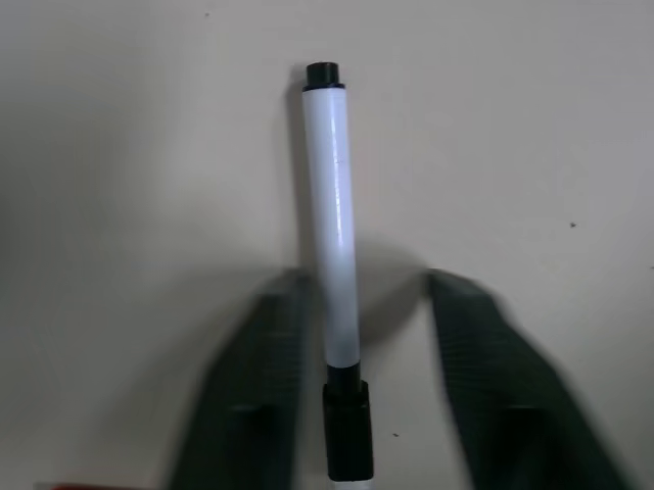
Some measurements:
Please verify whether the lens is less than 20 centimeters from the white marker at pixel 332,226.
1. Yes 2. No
1
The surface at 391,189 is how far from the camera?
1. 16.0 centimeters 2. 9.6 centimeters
2
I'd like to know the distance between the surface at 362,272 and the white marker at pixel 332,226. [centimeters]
1.5 centimeters.
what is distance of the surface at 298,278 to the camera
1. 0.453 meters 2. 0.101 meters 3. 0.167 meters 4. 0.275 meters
2
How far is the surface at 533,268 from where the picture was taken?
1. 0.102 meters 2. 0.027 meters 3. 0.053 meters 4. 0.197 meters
1
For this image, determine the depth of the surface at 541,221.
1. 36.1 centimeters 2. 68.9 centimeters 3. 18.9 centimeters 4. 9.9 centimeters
4
